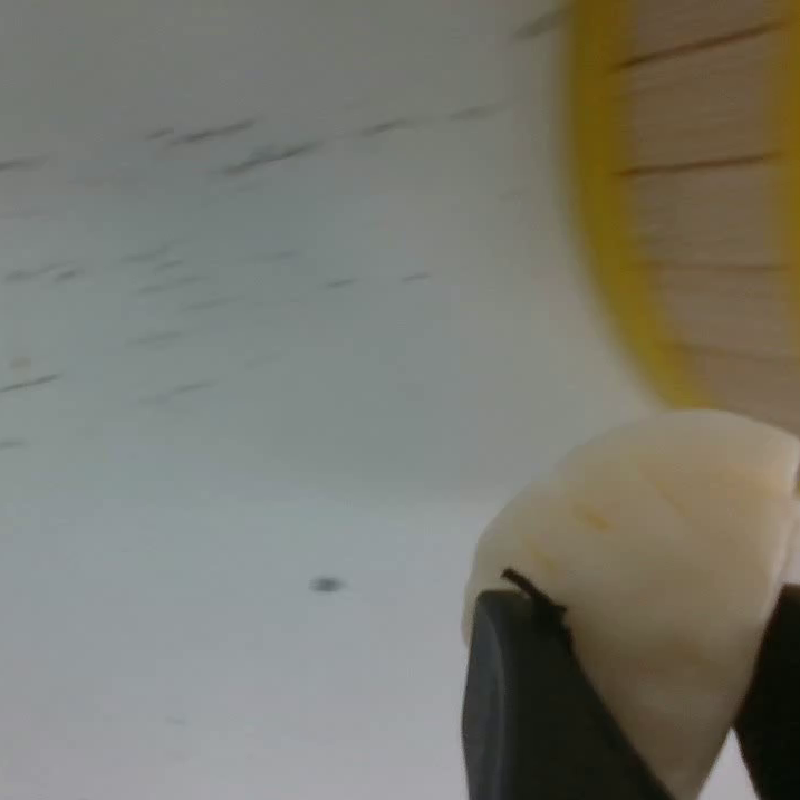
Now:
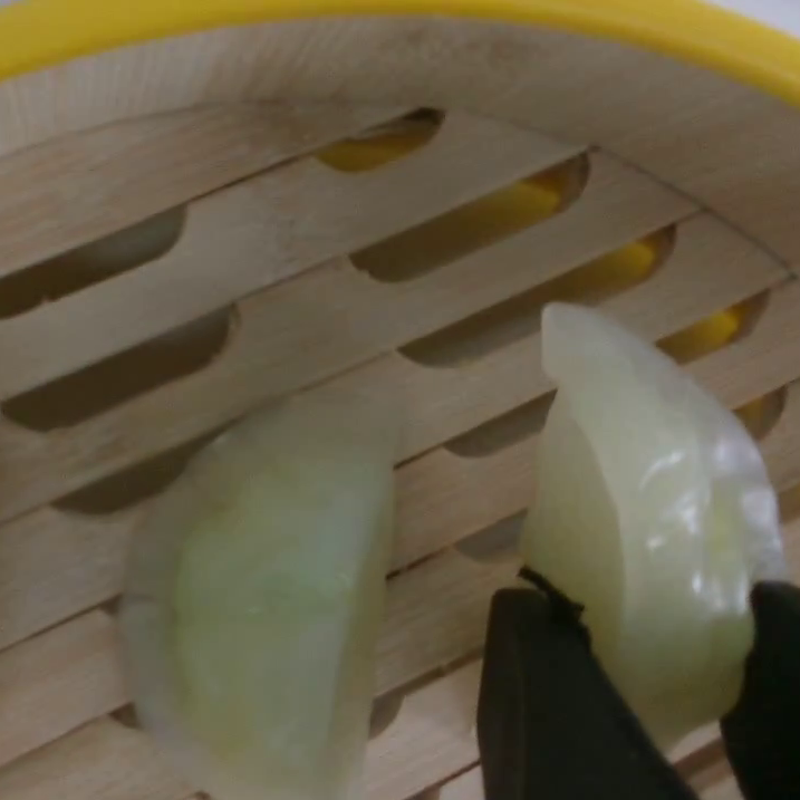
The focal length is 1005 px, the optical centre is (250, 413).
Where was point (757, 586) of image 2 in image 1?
on the gripper
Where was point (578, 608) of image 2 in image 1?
on the gripper
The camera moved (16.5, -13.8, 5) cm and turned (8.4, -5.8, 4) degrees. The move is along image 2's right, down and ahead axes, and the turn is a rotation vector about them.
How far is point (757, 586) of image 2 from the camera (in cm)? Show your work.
Same point in image 1: it moves with the camera, so can't triangulate
Estimated depth ≈ 11.3 cm
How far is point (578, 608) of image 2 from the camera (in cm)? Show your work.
Same point in image 1: it moves with the camera, so can't triangulate
Estimated depth ≈ 12.0 cm
